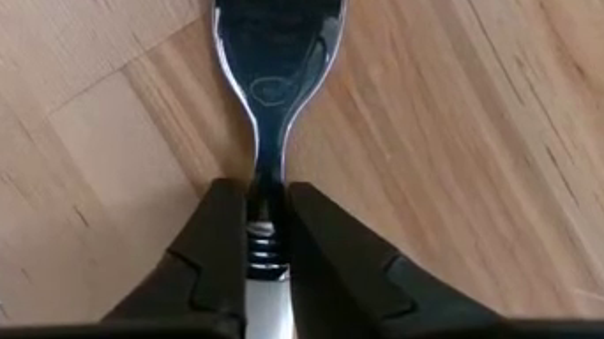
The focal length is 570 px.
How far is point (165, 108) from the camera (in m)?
0.100
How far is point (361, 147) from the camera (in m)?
0.100
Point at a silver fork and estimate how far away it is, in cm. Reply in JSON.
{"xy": [276, 20], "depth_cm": 9.4}
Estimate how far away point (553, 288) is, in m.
0.104
